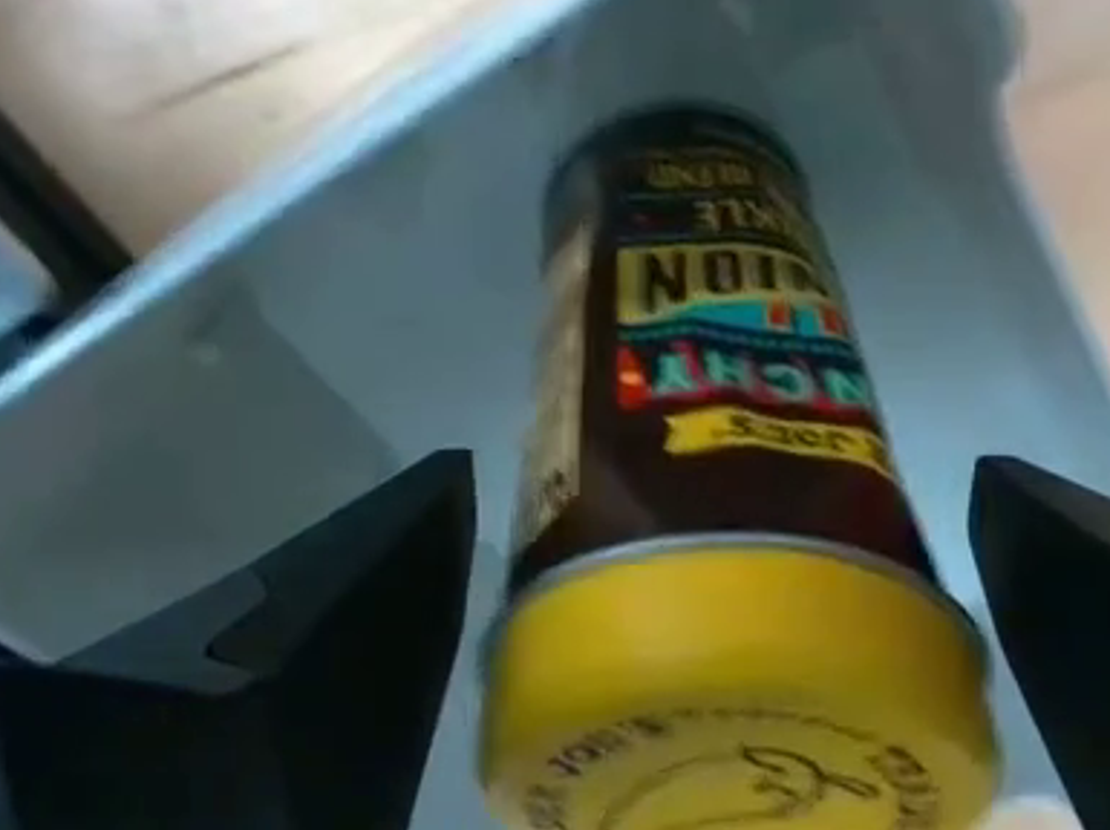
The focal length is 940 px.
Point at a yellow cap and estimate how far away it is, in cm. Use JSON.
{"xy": [736, 698], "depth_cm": 7.2}
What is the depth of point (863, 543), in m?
0.081
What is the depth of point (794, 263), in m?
0.118
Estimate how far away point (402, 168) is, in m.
0.170
